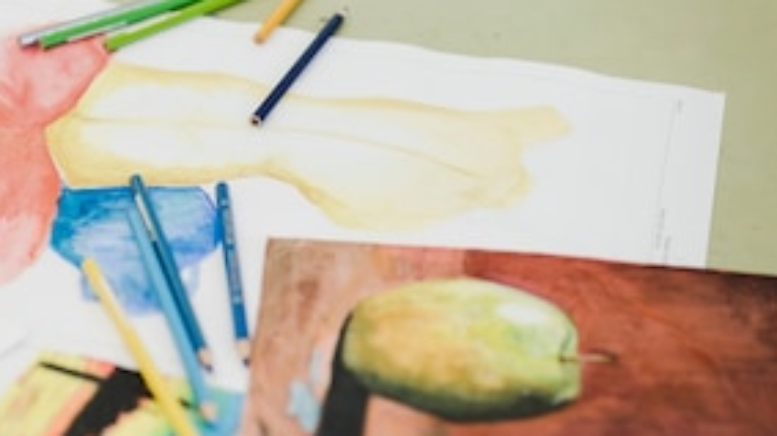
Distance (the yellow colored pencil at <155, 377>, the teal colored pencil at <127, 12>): 0.37 meters
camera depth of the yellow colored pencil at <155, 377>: 1.23 meters
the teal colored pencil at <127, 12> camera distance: 1.52 meters
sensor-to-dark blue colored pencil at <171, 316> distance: 1.27 meters
